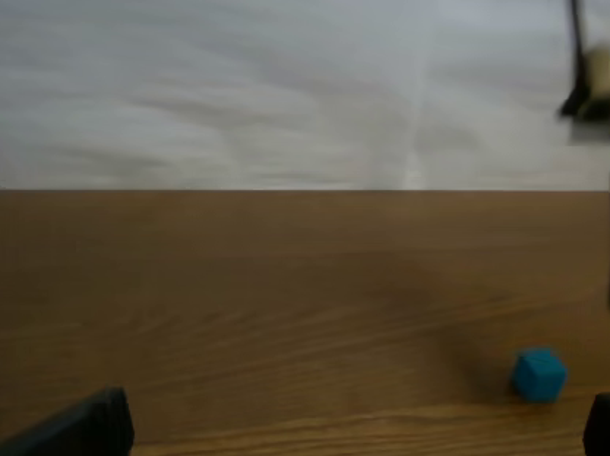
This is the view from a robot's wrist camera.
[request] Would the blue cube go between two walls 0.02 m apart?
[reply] no
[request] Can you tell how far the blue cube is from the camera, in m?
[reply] approx. 0.341 m
